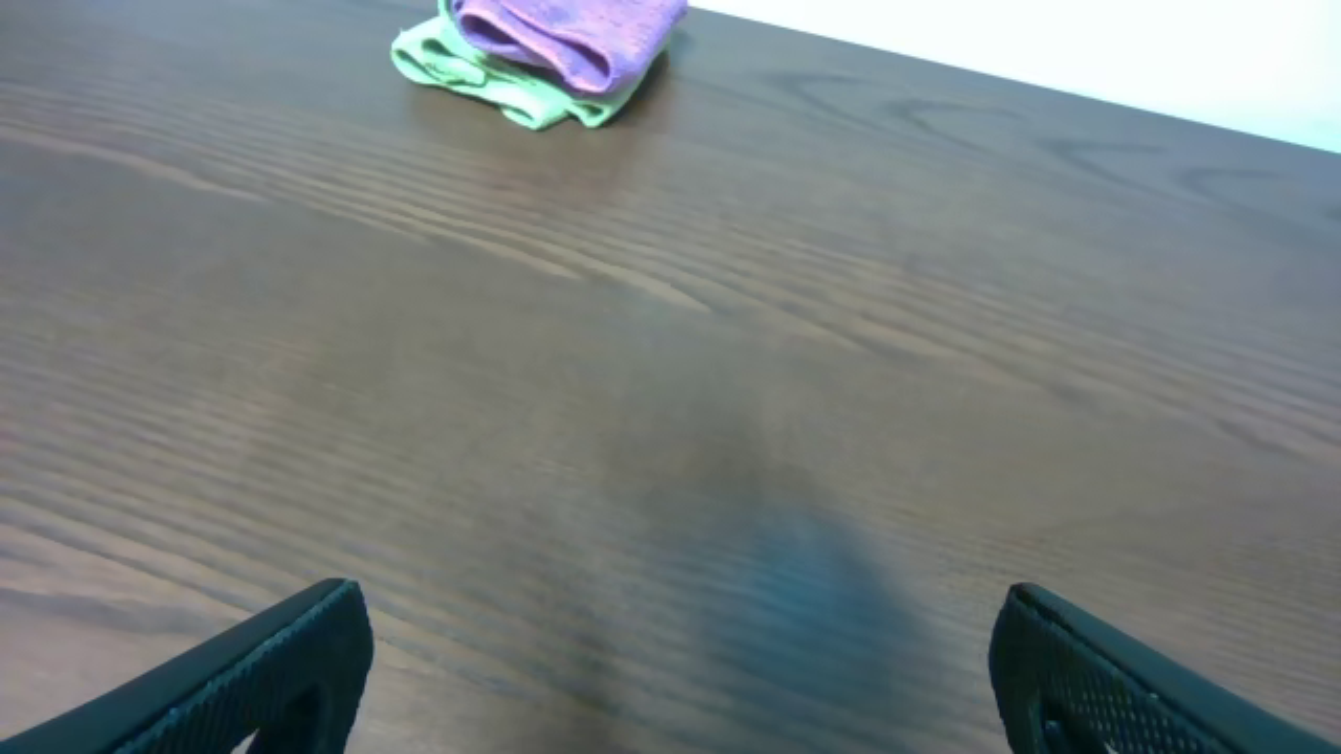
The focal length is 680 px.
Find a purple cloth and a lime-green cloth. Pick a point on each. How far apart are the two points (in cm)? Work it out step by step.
Purple cloth: pixel (583, 38), depth ≈ 36.5 cm
Lime-green cloth: pixel (434, 59), depth ≈ 39.4 cm
Gap across the image ≈ 9.1 cm
Depth gap = 39.4 - 36.5 = 2.9 cm
Distance = √(gap across the image² + depth gap²) = √(9.1² + 2.9²) = 9.6 cm
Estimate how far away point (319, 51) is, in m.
0.425
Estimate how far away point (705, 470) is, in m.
0.260
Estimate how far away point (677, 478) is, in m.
0.256
